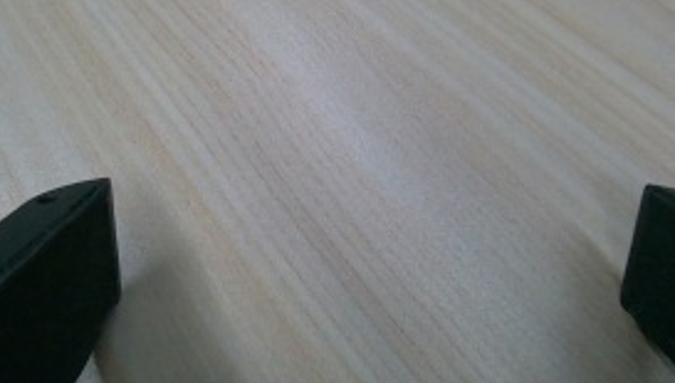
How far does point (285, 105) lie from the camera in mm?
115

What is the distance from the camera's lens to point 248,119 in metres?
0.113

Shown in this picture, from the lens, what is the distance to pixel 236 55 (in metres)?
0.120

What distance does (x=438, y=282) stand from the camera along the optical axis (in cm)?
10.0

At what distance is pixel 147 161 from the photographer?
0.109 meters

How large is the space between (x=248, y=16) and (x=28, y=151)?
5.7 centimetres

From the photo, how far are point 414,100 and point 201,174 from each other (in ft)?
0.157

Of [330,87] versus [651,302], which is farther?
[330,87]

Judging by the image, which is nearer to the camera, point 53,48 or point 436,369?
point 436,369

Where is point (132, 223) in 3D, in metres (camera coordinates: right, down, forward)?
(-0.040, 0.006, 0.103)

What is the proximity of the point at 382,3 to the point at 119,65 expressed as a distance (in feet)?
0.207

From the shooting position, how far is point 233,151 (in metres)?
0.110

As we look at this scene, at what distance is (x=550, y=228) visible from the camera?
10.6cm

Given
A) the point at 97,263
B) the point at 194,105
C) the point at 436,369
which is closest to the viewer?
the point at 97,263

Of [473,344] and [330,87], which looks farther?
[330,87]

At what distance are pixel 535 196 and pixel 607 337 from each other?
28 mm

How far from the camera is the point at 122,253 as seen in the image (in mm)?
100

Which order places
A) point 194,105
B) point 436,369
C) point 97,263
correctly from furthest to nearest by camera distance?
point 194,105, point 436,369, point 97,263

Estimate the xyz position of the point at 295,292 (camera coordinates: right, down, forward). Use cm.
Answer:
(-0.8, 1.8, 9.9)

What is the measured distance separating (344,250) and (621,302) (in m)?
0.051

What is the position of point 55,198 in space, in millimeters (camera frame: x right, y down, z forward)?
(-38, 1, 70)

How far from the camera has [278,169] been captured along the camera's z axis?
0.109m

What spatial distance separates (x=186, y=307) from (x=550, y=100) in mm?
87
